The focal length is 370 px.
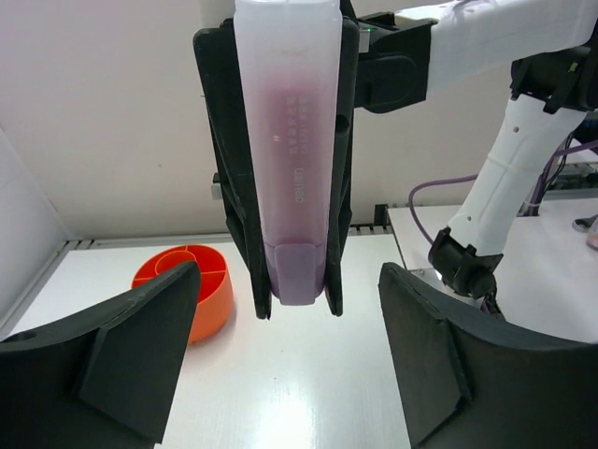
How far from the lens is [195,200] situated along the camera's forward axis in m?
0.805

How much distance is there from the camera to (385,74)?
25.0 cm

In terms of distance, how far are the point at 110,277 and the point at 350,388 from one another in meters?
0.494

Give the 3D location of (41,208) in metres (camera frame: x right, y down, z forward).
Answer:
(-0.557, -0.045, 0.773)

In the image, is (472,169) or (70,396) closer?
(70,396)

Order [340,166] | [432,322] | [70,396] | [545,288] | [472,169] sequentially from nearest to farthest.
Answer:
[70,396], [432,322], [340,166], [545,288], [472,169]

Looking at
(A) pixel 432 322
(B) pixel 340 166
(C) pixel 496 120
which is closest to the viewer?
(A) pixel 432 322

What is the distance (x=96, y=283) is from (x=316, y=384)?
0.460m

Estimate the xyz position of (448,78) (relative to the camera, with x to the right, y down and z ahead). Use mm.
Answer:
(116, -119, 286)

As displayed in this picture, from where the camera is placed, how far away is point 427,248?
710mm

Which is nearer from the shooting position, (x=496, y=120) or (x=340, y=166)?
(x=340, y=166)

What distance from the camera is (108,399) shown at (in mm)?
83

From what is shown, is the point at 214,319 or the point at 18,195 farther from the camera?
the point at 18,195

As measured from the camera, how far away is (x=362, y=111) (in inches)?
27.33

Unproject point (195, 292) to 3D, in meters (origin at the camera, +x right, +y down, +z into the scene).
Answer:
(-0.044, 0.026, 0.151)

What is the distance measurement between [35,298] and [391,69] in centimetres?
73.0

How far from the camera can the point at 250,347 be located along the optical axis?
564 millimetres

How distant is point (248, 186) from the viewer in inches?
6.01

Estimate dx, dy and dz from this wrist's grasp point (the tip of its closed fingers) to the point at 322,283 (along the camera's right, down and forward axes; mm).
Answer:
(15, 6, 0)

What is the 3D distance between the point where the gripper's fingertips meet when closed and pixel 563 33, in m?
0.344

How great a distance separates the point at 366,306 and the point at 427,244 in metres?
0.198

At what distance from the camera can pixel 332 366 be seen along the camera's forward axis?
1.748ft

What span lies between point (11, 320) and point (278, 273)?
723mm

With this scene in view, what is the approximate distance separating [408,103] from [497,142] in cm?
21.4

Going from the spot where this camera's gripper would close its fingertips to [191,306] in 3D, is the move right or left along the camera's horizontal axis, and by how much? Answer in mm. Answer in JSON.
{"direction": "left", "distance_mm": 38}

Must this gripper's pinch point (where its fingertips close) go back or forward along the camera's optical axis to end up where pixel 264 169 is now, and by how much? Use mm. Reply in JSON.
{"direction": "back", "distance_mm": 44}

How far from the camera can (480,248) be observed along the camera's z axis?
464 mm
